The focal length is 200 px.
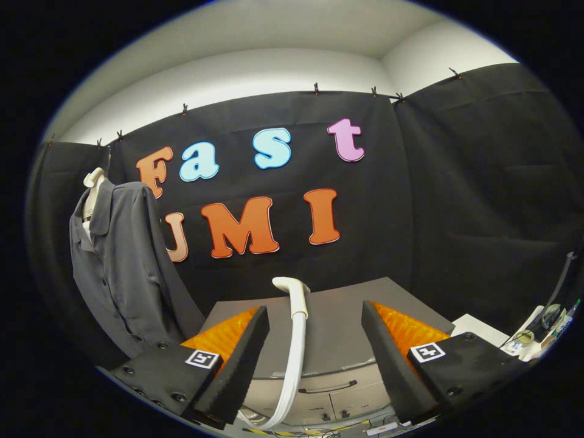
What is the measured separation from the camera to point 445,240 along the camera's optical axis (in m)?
0.848

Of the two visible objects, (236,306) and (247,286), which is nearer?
(236,306)

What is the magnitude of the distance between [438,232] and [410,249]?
0.834 ft

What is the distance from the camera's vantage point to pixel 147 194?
36.6 centimetres

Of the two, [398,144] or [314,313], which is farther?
[398,144]

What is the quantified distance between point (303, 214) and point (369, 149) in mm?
603

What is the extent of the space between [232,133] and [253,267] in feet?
2.886

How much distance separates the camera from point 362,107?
3.380 feet

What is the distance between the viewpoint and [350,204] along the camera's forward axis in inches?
42.11

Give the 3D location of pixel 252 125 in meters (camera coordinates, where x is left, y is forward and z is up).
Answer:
(0.245, 0.998, 0.616)

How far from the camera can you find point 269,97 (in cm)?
99.6

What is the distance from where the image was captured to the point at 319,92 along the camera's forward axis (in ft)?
3.322

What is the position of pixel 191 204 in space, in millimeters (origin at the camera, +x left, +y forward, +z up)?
(563, 985, 92)

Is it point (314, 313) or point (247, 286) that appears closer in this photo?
point (314, 313)

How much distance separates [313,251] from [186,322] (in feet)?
2.653

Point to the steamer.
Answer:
(297, 322)

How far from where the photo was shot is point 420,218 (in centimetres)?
102.7

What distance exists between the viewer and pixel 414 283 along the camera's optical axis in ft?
3.559
